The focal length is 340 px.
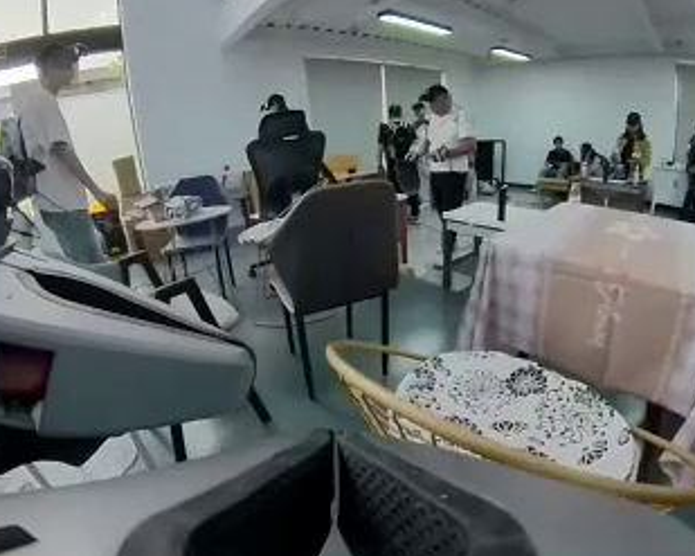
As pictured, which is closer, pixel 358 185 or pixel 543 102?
pixel 358 185

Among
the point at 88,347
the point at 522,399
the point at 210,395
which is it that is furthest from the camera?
the point at 522,399

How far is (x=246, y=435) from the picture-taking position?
1.12 m

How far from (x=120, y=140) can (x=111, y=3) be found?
170.3 cm

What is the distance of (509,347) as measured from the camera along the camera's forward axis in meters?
0.93

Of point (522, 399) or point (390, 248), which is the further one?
point (390, 248)

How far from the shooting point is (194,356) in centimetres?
9.3

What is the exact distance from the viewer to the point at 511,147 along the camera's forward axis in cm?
577.4

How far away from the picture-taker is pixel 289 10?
10.971 ft

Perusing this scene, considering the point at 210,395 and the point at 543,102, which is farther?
the point at 543,102

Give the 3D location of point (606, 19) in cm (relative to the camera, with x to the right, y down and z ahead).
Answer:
(334.1, -324.7, 306.9)

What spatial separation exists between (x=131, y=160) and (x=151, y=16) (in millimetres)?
1691

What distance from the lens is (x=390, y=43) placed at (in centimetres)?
478.5

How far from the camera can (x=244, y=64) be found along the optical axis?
372.6cm

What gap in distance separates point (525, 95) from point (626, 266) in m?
6.13

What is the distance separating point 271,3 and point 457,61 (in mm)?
4222

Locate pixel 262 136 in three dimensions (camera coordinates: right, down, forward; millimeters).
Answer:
(-504, -840, 1879)

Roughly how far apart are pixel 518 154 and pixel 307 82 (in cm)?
400.2

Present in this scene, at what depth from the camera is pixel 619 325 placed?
0.65 m

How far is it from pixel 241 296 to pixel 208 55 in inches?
124.59

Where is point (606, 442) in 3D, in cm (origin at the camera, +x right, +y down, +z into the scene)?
(41.5, 26.6, 44.6)

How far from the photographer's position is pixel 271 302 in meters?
2.17

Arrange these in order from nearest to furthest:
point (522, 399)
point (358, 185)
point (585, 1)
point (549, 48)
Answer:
point (522, 399) < point (358, 185) < point (585, 1) < point (549, 48)
